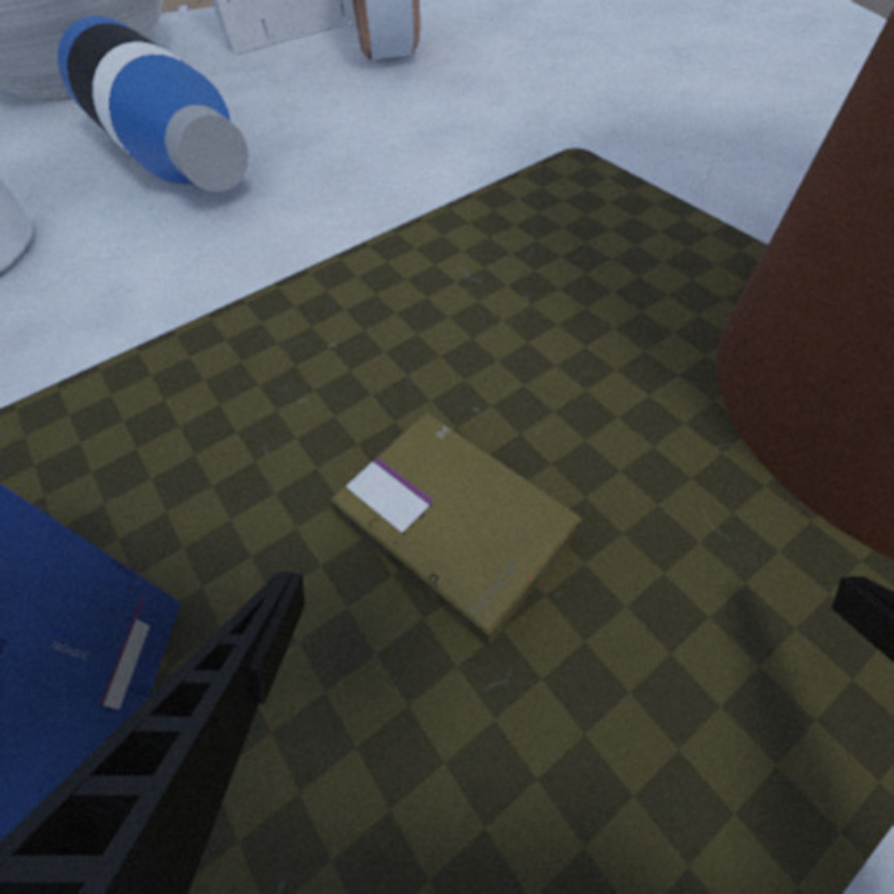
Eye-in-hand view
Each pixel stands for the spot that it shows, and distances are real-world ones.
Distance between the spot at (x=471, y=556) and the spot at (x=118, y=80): 0.250 metres
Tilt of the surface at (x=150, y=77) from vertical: 62 degrees
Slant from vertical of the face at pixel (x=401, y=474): 90 degrees
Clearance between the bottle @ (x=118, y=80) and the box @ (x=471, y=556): 0.160 metres
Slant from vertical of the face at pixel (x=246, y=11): 0 degrees
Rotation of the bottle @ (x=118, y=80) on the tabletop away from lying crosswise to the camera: 49 degrees
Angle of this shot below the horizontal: 56 degrees
